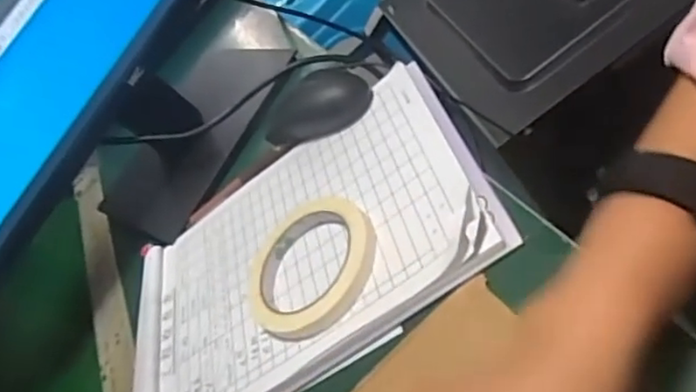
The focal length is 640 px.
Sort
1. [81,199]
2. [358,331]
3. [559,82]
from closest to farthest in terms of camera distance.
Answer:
[358,331] < [559,82] < [81,199]

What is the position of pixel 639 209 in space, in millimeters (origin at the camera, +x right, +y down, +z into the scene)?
(124, 6, 272)

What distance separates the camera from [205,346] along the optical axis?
47.3cm

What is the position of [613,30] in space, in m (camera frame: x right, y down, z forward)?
(0.235, -0.147, 0.568)

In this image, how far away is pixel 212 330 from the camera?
478mm

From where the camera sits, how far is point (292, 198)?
514mm

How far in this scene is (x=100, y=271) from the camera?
0.670 m

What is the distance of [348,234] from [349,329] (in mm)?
69

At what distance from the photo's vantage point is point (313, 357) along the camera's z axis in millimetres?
407

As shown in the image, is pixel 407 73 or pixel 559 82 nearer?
pixel 407 73

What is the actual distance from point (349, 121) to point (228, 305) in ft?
0.570

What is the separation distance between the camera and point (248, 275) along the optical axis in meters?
0.490

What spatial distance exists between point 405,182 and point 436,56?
0.968ft

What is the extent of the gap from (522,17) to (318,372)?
1.370 feet

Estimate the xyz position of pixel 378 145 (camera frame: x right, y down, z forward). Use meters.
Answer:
(0.023, -0.038, 0.482)

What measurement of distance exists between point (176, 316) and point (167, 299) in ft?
0.087

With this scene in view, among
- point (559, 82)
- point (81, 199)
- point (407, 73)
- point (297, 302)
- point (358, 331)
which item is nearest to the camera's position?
point (358, 331)

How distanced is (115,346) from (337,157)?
0.264 meters

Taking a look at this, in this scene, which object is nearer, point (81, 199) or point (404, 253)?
point (404, 253)

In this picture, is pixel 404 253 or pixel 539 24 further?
pixel 539 24

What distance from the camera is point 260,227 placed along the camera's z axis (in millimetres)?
519

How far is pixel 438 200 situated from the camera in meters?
0.412

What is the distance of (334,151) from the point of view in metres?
0.513
